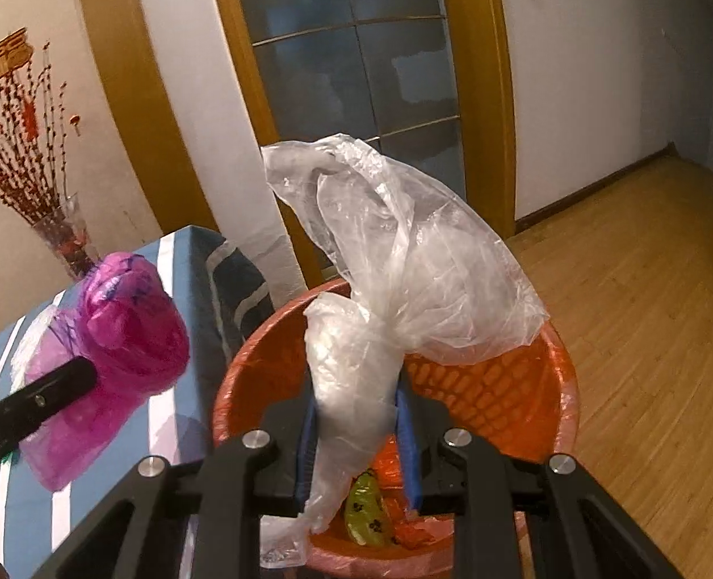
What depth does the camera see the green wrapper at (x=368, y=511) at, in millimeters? 299
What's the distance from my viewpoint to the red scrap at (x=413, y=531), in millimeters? 318
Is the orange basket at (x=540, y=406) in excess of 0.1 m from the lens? Yep.
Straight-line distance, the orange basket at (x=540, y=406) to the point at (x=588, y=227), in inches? 70.7
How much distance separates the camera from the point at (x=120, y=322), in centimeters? 12.7
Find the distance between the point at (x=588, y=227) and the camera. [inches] 61.7
